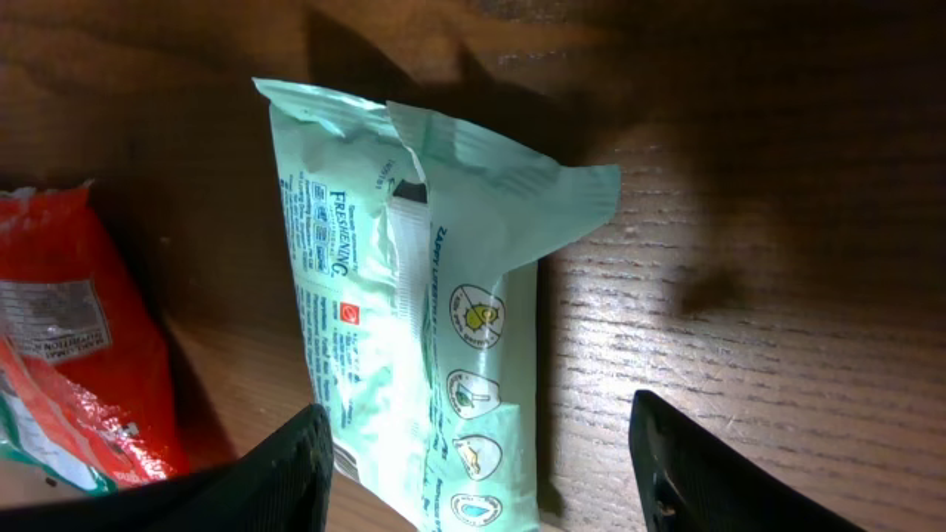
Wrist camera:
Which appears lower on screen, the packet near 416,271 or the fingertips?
The fingertips are lower in the 2D image.
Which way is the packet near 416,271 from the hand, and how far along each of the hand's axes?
Roughly 1.1 cm left, 2.9 cm up and 1.6 cm forward.
